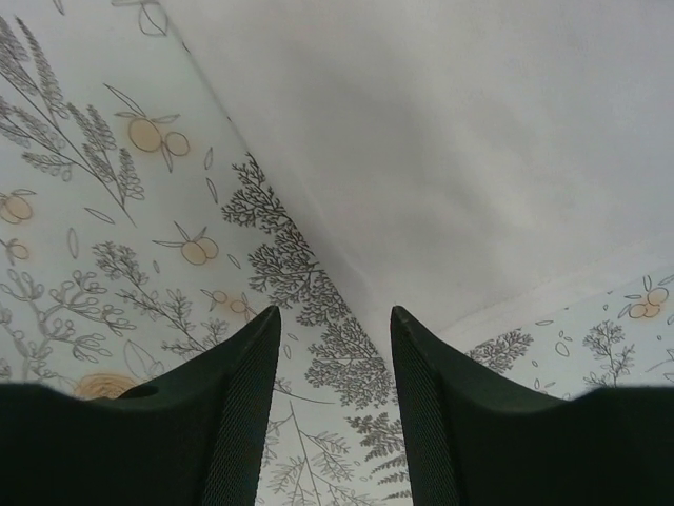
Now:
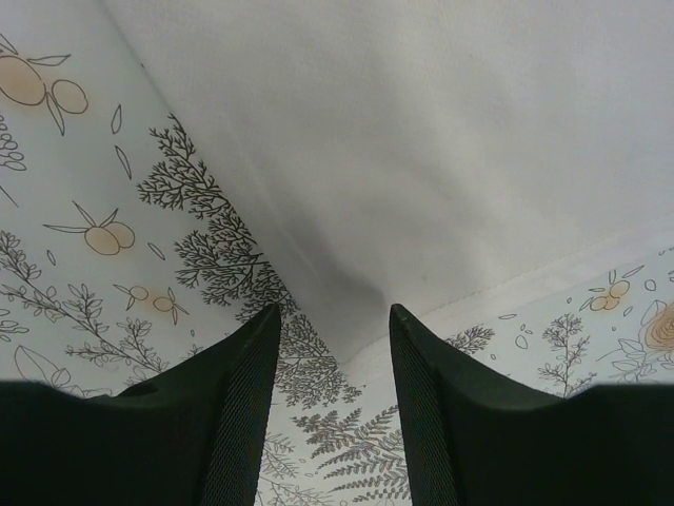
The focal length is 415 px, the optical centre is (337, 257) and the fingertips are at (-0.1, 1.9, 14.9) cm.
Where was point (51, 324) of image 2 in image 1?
[152, 322]
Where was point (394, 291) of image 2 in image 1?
[432, 296]
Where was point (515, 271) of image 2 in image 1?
[544, 278]
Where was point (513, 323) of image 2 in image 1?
[550, 329]
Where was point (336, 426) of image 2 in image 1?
[387, 429]
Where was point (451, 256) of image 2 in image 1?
[482, 264]
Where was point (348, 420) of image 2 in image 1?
[397, 423]
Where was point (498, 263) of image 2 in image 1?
[527, 270]
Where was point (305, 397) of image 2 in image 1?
[358, 398]
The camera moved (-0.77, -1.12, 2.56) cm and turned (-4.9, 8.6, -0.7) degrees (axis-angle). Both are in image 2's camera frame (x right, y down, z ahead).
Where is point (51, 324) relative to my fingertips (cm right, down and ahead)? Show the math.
Same point in image 1: (152, 322)
Lens distortion: small
Corrected for the turn = (152, 322) rotated by (4.9, -8.6, 0.7) degrees = (73, 287)
Disparity in y = 287 - 324 = -37 px
Pixels from centre = 287 - 257 = 30 px
Depth = (focal length · move down - pixels from centre · move ahead) / disparity = (415 · (-1.12) - 30 · 2.56) / (-37) = (-464.8 - 76.8) / (-37) = -541.6 / (-37) = 14.6 cm
Right of the camera = (x - centre x) · depth / focal length = (51 - 337) · 14.6 / 415 = -10.1 cm
Down from the camera = (y - centre y) · depth / focal length = (324 - 257) · 14.6 / 415 = 2.4 cm
Offset = (right, down, depth) - fingertips = (-10.1, 2.4, 14.6) - (-0.1, 1.9, 14.9) = (-10.0, 0.5, -0.3) cm
Between the fingers? no
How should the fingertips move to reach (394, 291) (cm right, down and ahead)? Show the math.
Same point in image 1: (432, 296)
Lens distortion: small
Corrected for the turn = (432, 296) rotated by (4.9, -8.6, 0.7) degrees = (368, 261)
Disparity in y = 261 - 291 = -30 px
Pixels from centre = 261 - 257 = 4 px
Depth = (focal length · move down - pixels from centre · move ahead) / disparity = (415 · (-1.12) - 4 · 2.56) / (-30) = (-464.8 - 10.24) / (-30) = -475.04 / (-30) = 15.8 cm
Right of the camera = (x - centre x) · depth / focal length = (394 - 337) · 15.8 / 415 = 2.2 cm
Down from the camera = (y - centre y) · depth / focal length = (291 - 257) · 15.8 / 415 = 1.3 cm
Offset = (right, down, depth) - fingertips = (2.2, 1.3, 15.8) - (-0.1, 1.9, 14.9) = (2.3, -0.6, 0.9) cm
Between the fingers? maybe
